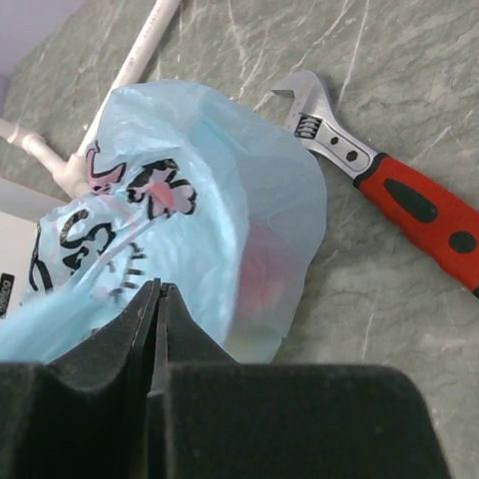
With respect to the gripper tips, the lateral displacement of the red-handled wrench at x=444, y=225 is 16.2cm to the right.
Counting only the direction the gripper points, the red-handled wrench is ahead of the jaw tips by 8.6cm.
